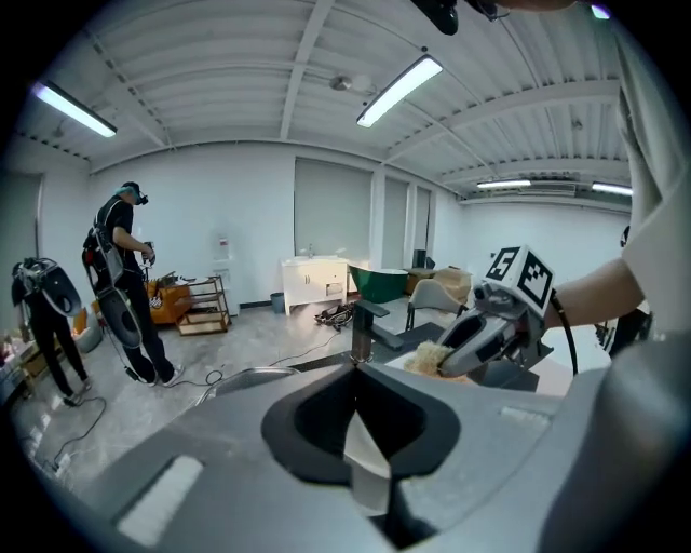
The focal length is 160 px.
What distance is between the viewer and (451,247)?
409.2 cm

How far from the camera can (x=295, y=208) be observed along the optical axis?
248.2 centimetres

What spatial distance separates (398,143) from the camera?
2189 mm

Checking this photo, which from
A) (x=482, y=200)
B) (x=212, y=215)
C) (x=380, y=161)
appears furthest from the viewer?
(x=482, y=200)

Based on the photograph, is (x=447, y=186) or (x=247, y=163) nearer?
(x=247, y=163)

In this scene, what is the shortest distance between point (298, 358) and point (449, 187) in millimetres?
4653

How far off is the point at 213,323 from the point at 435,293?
2469mm

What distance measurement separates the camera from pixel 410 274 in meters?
3.107

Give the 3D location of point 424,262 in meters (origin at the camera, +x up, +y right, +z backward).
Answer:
(0.441, 1.878, -3.845)

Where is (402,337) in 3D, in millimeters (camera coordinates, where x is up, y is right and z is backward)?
(-214, 197, -578)

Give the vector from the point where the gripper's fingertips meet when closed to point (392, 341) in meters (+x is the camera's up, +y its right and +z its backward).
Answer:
(-0.087, 0.090, -0.244)

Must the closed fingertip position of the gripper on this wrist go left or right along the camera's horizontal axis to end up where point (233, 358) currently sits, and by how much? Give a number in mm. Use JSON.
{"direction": "left", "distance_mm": 1138}

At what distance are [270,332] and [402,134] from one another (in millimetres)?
3378

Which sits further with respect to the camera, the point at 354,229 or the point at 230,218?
the point at 354,229

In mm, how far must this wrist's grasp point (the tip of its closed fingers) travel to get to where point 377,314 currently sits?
263

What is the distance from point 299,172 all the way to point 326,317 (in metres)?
2.352

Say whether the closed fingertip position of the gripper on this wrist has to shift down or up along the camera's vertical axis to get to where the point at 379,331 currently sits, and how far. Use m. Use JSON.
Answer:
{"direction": "down", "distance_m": 0.075}

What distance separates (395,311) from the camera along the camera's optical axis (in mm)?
2478

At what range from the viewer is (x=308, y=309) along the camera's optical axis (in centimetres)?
247.1

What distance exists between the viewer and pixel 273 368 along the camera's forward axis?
383 mm

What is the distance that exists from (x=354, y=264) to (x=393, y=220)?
1.277 m

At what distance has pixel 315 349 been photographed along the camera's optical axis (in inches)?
62.52

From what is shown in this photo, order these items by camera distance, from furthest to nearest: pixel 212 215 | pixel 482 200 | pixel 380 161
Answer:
1. pixel 482 200
2. pixel 380 161
3. pixel 212 215

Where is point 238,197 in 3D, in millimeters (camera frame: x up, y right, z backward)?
(1233, -1640, -1976)

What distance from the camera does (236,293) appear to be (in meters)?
2.270

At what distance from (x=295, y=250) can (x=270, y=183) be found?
3.738ft

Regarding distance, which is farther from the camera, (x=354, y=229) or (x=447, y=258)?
(x=447, y=258)
